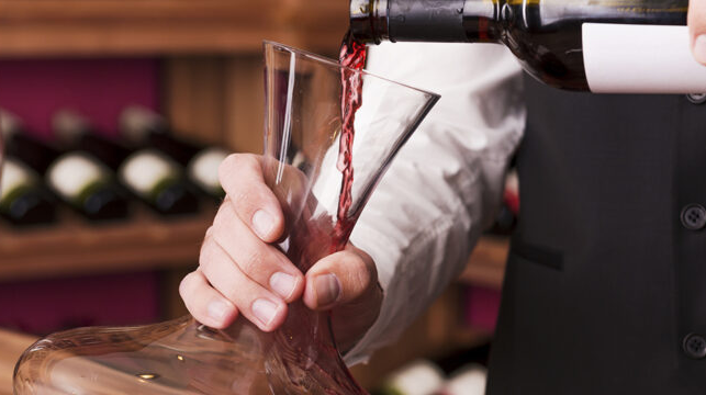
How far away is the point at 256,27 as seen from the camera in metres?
2.27

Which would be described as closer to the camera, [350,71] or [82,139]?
[350,71]

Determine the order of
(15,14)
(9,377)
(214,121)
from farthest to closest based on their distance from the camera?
(214,121)
(15,14)
(9,377)

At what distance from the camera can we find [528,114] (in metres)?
1.07

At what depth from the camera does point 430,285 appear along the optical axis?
979 millimetres

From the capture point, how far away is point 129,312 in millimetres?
2479

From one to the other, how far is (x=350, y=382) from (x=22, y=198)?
1.53 m

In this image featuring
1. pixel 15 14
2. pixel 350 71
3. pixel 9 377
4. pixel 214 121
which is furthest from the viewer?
pixel 214 121

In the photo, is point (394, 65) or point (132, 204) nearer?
point (394, 65)

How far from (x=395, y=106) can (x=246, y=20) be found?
172 cm

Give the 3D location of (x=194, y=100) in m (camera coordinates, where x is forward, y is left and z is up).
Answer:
(2.51, 0.32, 0.20)

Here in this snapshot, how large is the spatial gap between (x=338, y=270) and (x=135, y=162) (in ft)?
5.25

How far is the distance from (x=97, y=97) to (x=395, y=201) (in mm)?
1588

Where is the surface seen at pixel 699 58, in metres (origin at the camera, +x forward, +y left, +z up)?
(0.53, -0.15, 0.06)

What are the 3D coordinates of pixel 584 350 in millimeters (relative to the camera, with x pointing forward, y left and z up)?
(1051, -199, -131)

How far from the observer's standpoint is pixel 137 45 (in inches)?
84.0

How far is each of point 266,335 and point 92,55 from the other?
1836 millimetres

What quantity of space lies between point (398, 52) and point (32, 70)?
1.43 meters

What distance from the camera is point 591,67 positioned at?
1.90ft

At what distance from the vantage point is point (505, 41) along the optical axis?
0.64 metres

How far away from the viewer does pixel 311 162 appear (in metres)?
0.58

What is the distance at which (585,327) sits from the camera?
3.43ft

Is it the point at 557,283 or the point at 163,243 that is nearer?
the point at 557,283
